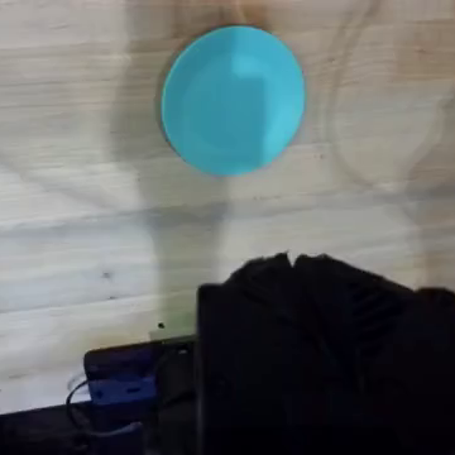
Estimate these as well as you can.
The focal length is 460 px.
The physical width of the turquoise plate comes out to 12cm.
